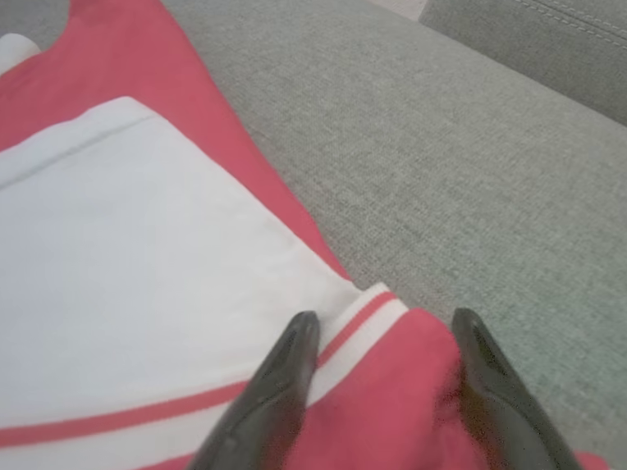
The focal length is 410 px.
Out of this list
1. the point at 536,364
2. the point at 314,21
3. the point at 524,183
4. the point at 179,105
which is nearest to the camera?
the point at 536,364

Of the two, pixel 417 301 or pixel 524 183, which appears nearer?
pixel 417 301

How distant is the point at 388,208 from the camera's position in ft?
0.427

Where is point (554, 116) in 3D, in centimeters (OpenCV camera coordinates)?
(10.7, -5.4, 17.4)

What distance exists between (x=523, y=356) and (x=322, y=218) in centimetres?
7.1

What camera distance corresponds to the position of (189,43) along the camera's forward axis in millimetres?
191

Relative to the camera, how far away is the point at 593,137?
0.164 metres

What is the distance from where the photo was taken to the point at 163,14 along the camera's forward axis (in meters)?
0.203

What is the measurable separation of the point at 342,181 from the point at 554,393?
3.57 inches

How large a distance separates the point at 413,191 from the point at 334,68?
81mm

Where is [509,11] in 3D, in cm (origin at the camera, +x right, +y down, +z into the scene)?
(15.1, -17.3, 31.4)

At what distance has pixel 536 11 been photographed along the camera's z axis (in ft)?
0.984

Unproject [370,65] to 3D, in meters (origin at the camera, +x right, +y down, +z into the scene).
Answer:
(0.026, -0.075, 0.189)

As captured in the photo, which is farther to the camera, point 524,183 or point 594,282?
point 524,183

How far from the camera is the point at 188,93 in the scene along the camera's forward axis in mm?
167

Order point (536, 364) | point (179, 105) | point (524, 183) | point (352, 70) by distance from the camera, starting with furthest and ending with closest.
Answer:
point (352, 70)
point (179, 105)
point (524, 183)
point (536, 364)

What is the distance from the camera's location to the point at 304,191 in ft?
0.453

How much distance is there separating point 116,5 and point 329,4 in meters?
0.102

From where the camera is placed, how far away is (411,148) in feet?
0.489

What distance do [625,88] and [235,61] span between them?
0.264 meters

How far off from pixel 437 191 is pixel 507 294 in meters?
0.044

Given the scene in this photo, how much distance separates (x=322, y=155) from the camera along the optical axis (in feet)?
0.488

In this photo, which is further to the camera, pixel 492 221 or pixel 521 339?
pixel 492 221
